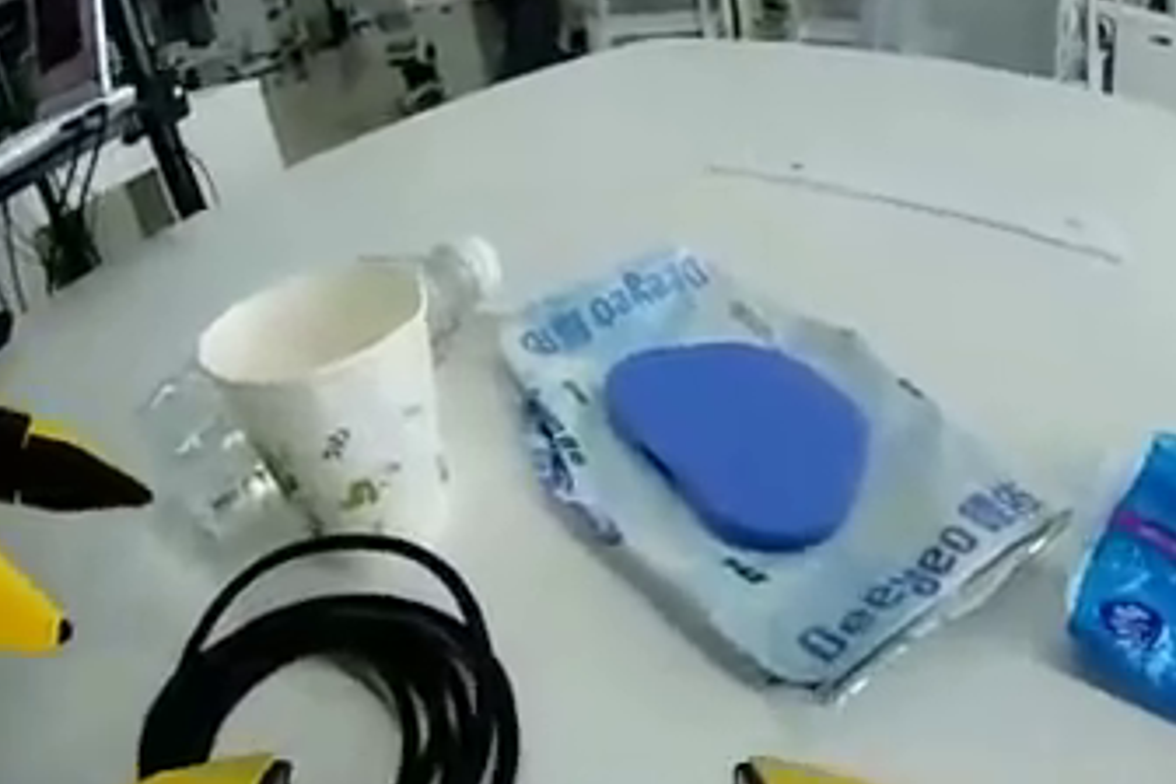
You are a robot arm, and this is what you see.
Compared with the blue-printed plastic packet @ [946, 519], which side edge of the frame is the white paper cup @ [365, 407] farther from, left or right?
Right.
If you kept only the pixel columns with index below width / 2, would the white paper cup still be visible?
Yes.
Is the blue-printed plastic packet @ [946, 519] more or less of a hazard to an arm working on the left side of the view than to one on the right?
Less.
